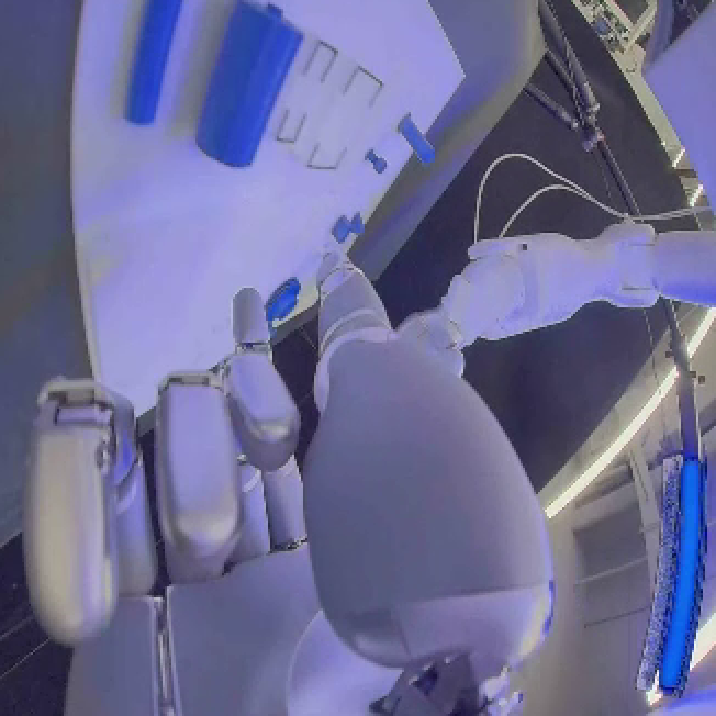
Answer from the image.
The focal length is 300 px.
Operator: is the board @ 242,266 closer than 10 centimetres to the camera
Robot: No
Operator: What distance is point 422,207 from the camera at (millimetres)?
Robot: ~683 millimetres
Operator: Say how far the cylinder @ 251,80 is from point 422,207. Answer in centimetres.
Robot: ~65.1 centimetres
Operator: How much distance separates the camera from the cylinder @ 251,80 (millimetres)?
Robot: ~97 millimetres
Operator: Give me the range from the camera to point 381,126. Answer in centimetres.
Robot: ~24.7 centimetres
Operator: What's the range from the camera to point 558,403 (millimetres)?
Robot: ~964 millimetres
